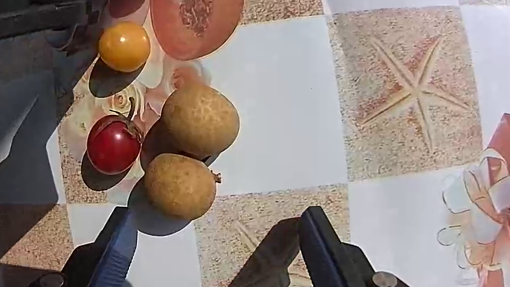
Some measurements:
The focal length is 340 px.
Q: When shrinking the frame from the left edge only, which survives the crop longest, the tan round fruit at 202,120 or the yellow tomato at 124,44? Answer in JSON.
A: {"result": "the tan round fruit"}
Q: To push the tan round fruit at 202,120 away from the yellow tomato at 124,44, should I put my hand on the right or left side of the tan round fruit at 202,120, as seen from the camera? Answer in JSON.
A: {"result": "left"}
